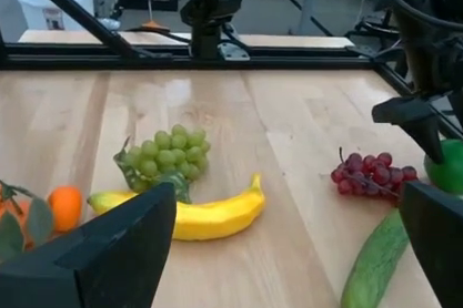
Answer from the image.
sideways move needed to align with the rough green oval fruit seen at x=459, y=176? Roughly is fine. Write numbers in words.
right twenty-four centimetres
